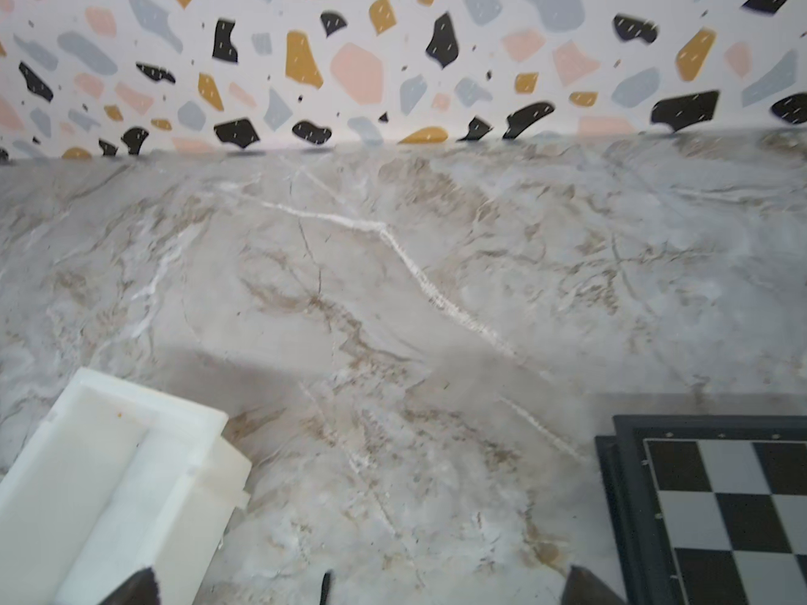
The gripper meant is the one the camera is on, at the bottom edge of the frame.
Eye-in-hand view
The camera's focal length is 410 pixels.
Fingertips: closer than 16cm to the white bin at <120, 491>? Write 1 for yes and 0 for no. 0
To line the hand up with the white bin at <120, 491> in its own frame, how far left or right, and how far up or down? left 18.9cm; down 13.8cm
